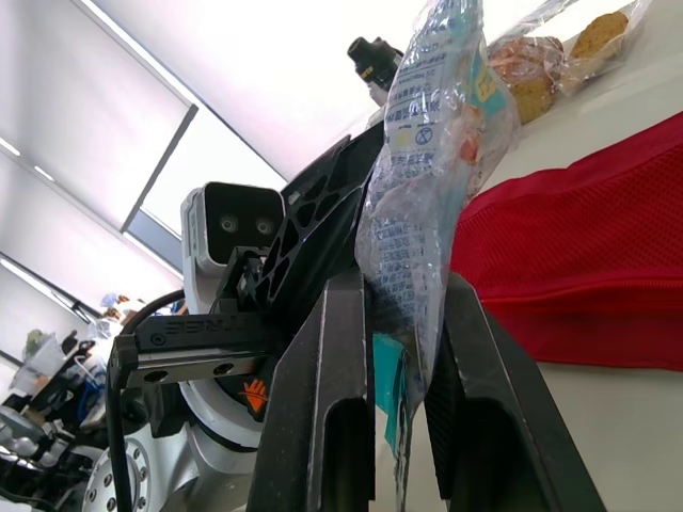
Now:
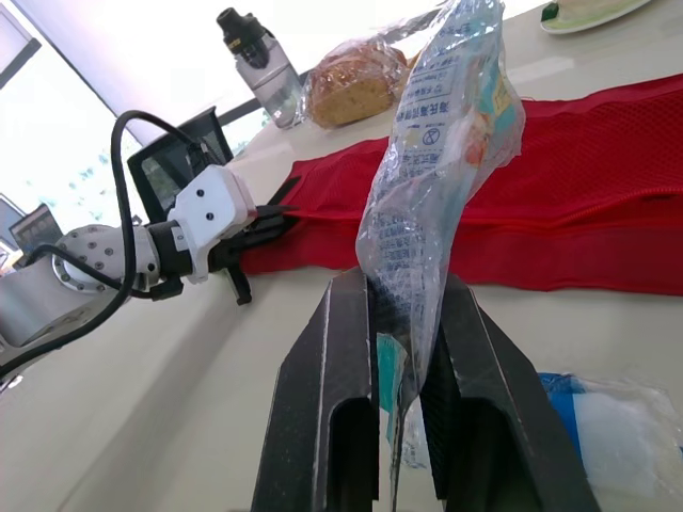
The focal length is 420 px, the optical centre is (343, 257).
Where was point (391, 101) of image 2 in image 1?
[553, 101]
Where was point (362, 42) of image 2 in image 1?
[513, 39]
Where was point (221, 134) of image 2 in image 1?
hidden
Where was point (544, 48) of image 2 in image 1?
out of view
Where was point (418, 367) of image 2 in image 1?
on the gripper
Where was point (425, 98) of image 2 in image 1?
moved
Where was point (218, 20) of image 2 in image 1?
[349, 53]
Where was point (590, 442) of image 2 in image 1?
out of view
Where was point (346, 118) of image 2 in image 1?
hidden
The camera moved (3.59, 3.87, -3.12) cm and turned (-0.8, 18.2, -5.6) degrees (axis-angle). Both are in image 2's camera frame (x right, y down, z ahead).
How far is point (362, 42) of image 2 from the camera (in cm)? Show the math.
Same point in image 1: (513, 39)
Lens distortion: small
Corrected for the turn = (513, 39) rotated by (0.8, -18.2, 5.6) degrees = (391, 59)
Shift in x = 391 - 362 = 29 px
Pixels from centre = 391 - 343 = 48 px
Depth = (focal length · move right - pixels from centre · move ahead) / shift = (420 · 3.59 - 48 · (-3.12)) / 29 = (1507.8 - (-149.76)) / 29 = 1657.56 / 29 = 57.2 cm
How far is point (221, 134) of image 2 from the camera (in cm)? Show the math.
Same point in image 1: hidden, so can't triangulate
Depth by eye ≈ 95.0 cm
